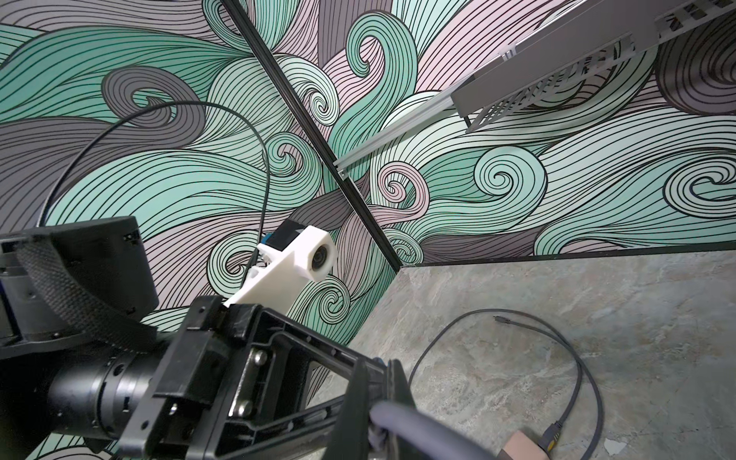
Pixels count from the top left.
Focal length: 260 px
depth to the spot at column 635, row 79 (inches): 14.7
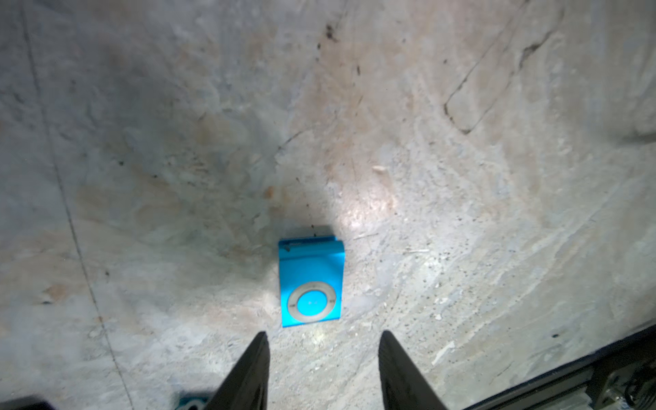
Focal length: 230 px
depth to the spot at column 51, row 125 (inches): 2.9
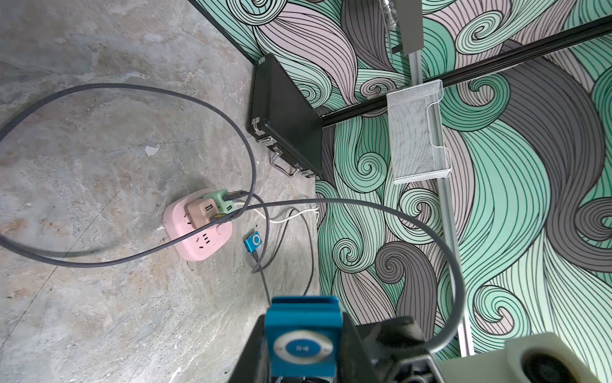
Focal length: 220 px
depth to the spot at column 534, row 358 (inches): 5.1
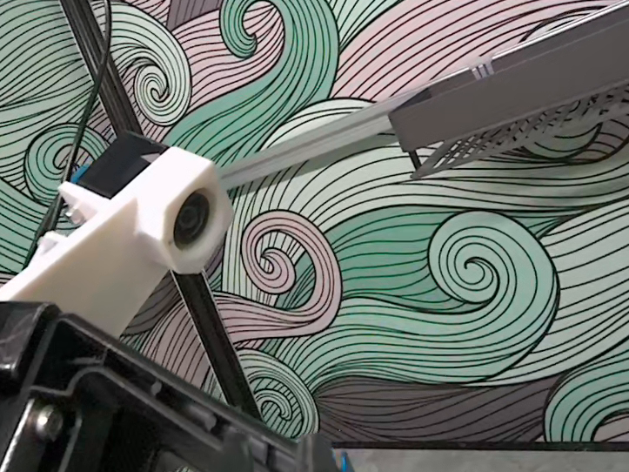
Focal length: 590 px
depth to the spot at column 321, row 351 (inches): 34.0
